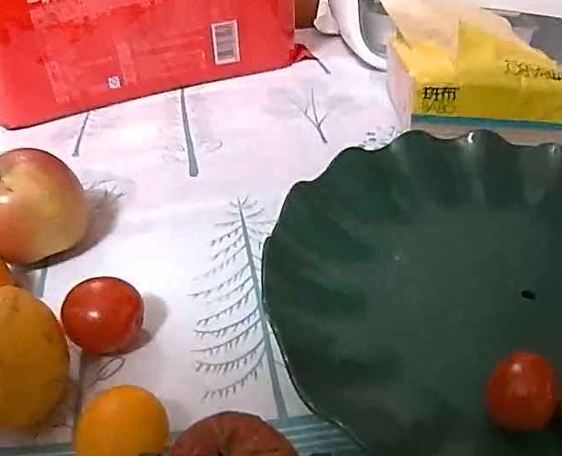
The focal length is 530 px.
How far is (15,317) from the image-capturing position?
171 mm

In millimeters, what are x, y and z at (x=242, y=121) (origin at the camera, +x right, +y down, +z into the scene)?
(-28, -80, 389)

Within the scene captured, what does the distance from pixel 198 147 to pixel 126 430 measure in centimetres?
23.9

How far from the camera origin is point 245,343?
0.707 ft

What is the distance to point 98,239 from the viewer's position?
282 millimetres

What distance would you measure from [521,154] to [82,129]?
328 millimetres

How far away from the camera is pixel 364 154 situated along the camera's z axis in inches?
11.22

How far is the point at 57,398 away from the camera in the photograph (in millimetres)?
178

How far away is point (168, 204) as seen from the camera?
11.95 inches

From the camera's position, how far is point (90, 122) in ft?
1.375

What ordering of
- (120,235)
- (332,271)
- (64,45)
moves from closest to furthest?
(332,271) → (120,235) → (64,45)

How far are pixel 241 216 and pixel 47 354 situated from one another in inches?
5.50

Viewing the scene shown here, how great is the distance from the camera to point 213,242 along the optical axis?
0.891ft

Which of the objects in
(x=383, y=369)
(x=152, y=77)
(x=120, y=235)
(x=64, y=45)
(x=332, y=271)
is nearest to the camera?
(x=383, y=369)

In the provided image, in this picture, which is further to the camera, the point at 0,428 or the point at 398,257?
the point at 398,257

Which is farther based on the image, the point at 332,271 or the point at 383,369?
the point at 332,271

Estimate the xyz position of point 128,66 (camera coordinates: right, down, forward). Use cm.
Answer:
(-12.5, -14.2, 42.3)

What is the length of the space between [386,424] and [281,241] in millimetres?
95

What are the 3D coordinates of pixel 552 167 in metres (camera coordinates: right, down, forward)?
(0.163, -0.043, 0.287)

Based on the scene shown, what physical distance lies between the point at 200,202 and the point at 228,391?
13.6 centimetres

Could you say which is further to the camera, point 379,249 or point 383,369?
point 379,249

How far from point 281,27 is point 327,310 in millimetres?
331

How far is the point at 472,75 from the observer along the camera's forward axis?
0.324 m
